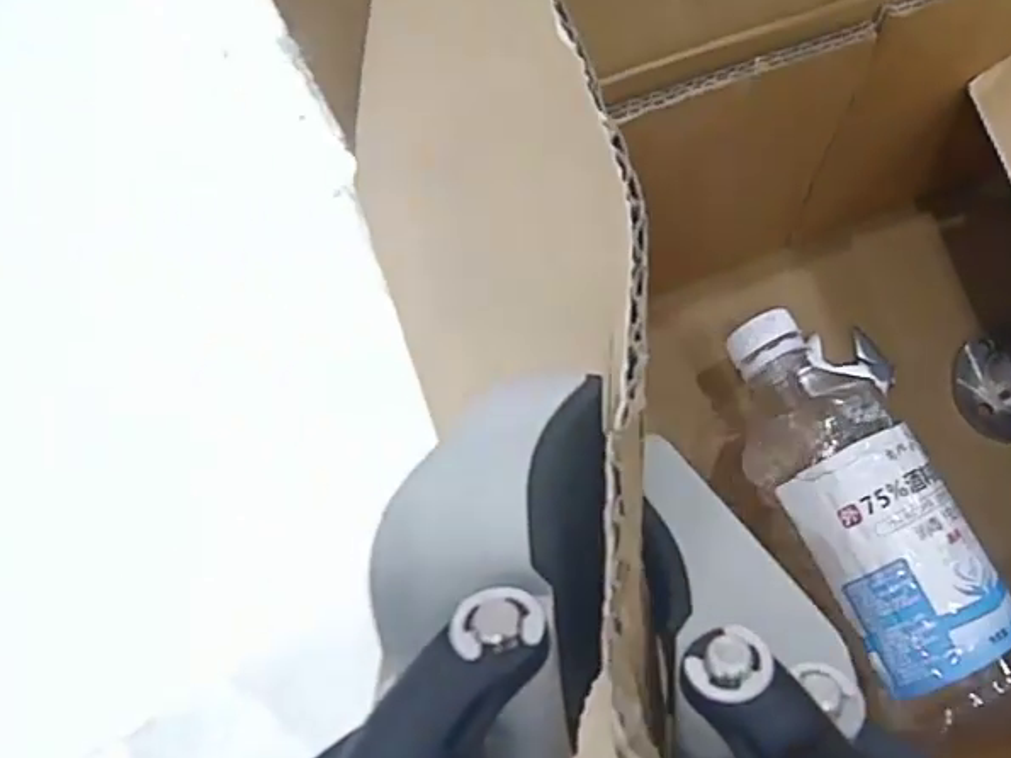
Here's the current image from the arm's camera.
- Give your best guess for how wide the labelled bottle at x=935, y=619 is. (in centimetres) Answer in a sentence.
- The width across the labelled bottle at x=935, y=619 works out to 5.7 centimeters.
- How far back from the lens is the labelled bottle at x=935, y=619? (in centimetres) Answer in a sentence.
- From where the picture was taken, the labelled bottle at x=935, y=619 is about 28.9 centimeters away.
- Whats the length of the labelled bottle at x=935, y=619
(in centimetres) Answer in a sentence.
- The estimated length of the labelled bottle at x=935, y=619 is 17.5 centimeters.
